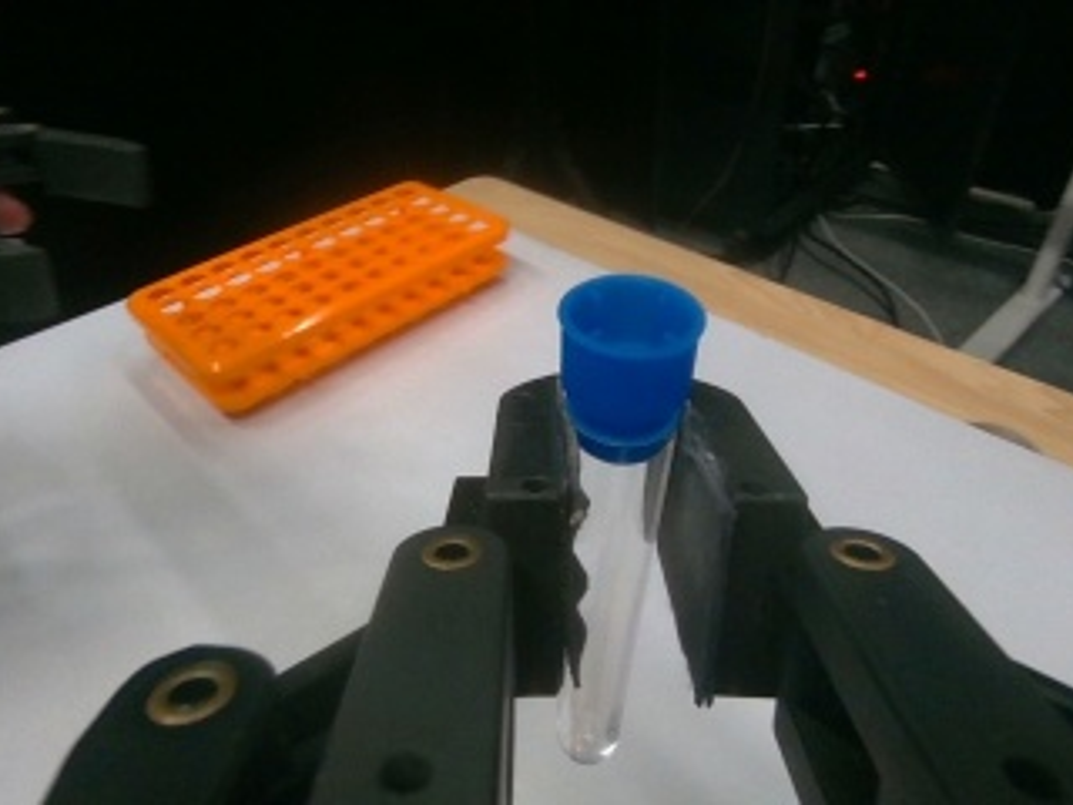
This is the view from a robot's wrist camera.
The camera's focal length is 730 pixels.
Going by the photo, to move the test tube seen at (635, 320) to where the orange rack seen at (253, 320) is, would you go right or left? left
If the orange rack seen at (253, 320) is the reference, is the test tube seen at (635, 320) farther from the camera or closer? closer
